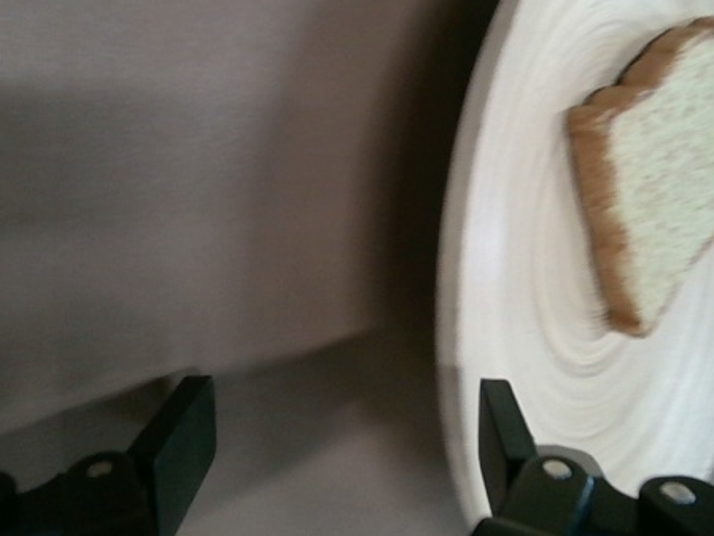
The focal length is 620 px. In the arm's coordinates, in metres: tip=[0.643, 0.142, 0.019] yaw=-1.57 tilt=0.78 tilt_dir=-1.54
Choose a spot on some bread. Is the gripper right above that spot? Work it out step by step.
Bread: pixel (670, 140)
Going straight down, the gripper lands at: (295, 404)
Gap right in the picture ≈ 0.180 m
Gap up in the picture ≈ 0.075 m
Picture right, in the arm's axes = (cos(yaw), sin(yaw)) = (cos(-1.57), sin(-1.57)) = (0.001, -1.000)
Picture up, in the arm's axes = (-sin(yaw), cos(yaw)) = (1.000, 0.001)
Move = gap right × picture right + gap up × picture up = 0.180 × (0.001, -1.000) + 0.075 × (1.000, 0.001) = (0.075, -0.180) m
New position = tip + move = (0.643, 0.142) + (0.075, -0.180) = (0.718, -0.038) m
Distance to move = √(0.075² + (-0.180)²) = 0.195 m
Lined up (within 0.02 m)? 0.195 ≥ 0.02, so no
